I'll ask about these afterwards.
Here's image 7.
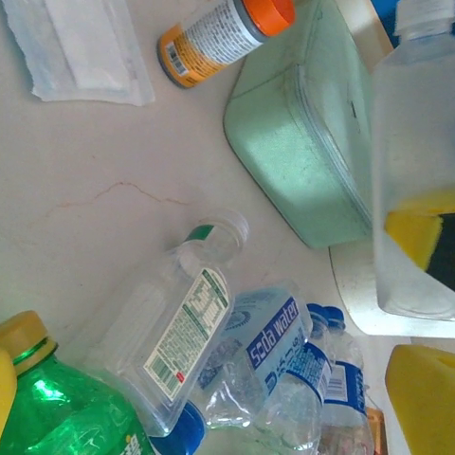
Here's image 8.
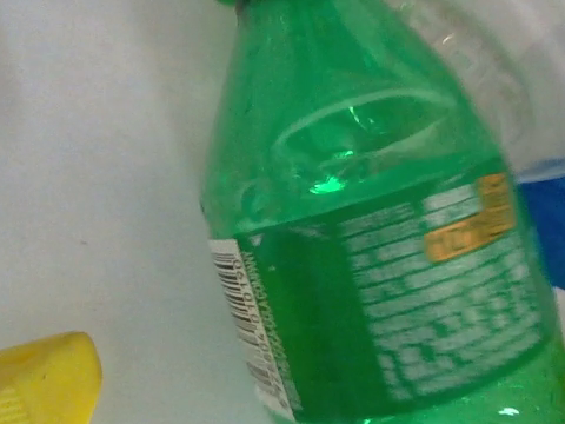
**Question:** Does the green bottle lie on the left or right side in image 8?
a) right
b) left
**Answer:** a) right

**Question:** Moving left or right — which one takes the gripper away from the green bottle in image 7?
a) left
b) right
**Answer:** b) right

